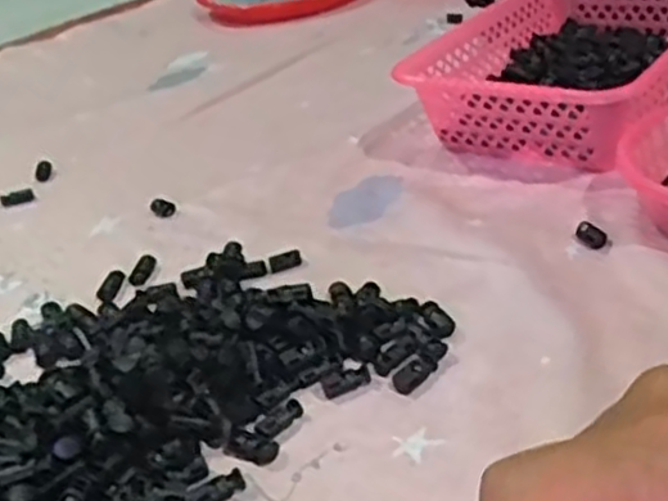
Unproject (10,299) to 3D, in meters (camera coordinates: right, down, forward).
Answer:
(-0.223, 0.034, 0.651)

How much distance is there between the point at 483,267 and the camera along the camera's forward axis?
0.554 meters

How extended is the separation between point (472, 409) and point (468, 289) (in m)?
0.100

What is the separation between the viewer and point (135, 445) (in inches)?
18.51

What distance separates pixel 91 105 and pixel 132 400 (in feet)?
1.748

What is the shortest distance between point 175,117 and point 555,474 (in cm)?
74.4

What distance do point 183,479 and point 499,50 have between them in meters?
0.496

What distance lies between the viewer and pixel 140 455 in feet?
1.538

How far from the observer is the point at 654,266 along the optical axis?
514mm

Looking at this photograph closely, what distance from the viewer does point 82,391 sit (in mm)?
489

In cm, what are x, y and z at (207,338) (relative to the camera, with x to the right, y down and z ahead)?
(-7.0, 4.9, 51.1)

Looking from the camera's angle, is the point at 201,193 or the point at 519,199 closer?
the point at 519,199

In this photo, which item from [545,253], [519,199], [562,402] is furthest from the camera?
[519,199]

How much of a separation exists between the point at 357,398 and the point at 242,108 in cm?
46.9

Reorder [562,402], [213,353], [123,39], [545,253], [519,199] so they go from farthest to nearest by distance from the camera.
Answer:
[123,39]
[519,199]
[545,253]
[213,353]
[562,402]

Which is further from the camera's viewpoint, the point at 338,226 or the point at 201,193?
the point at 201,193

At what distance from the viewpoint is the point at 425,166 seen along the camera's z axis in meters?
0.707

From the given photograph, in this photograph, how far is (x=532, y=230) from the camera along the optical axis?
0.586 m

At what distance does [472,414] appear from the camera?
0.456 metres

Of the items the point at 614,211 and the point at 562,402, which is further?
the point at 614,211

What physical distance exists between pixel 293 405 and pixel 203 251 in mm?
210

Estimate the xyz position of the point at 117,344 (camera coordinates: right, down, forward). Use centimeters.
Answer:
(-12.2, 5.3, 52.3)

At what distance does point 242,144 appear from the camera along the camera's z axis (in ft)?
2.652
